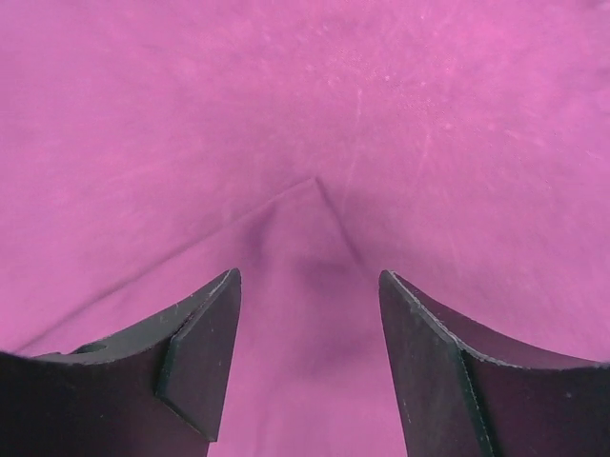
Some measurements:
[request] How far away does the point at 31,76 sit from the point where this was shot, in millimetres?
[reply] Approximately 192 millimetres.
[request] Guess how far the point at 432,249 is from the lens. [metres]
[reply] Close to 0.192 metres.
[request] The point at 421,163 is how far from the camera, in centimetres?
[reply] 18.5 centimetres.
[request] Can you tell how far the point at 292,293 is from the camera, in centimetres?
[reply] 20.1 centimetres or so.
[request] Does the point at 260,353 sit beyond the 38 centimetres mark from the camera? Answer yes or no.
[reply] No
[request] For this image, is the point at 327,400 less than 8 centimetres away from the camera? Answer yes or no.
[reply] No
